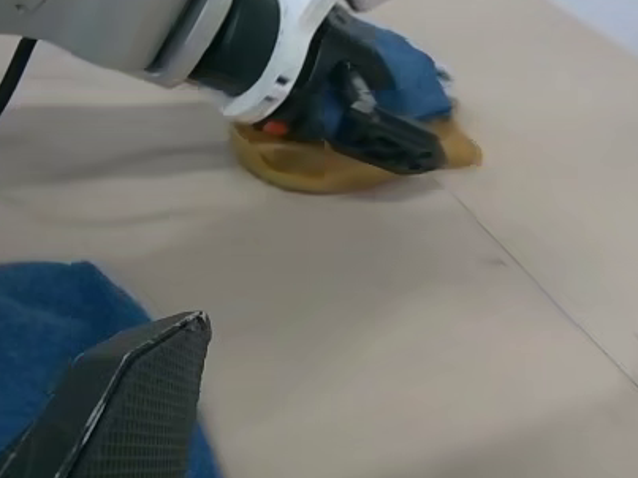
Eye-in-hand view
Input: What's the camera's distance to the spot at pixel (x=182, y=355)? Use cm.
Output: In this image, the depth of the spot at pixel (x=182, y=355) is roughly 9.1 cm.
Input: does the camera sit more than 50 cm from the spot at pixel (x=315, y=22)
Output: no
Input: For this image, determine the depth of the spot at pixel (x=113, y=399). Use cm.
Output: The spot at pixel (x=113, y=399) lies at roughly 6.9 cm from the camera.
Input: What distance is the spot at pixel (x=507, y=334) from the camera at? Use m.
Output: The spot at pixel (x=507, y=334) is at a depth of 0.263 m.
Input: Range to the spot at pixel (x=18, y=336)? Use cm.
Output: The distance from the camera to the spot at pixel (x=18, y=336) is 20.6 cm.
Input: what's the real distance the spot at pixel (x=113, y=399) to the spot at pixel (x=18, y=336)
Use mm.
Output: The real-world distance between the spot at pixel (x=113, y=399) and the spot at pixel (x=18, y=336) is approximately 157 mm.
